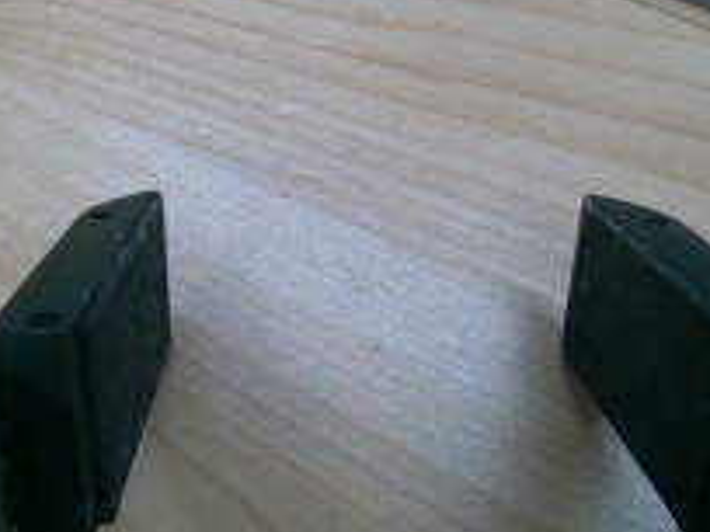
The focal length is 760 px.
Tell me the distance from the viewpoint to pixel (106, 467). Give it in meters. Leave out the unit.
0.070
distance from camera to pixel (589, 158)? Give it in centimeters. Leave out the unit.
12.3
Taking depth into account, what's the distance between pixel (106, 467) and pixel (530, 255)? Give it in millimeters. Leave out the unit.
69
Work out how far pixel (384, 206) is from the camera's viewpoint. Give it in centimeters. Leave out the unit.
11.7
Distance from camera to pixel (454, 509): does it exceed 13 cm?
No.
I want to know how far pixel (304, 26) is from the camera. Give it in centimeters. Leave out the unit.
13.2
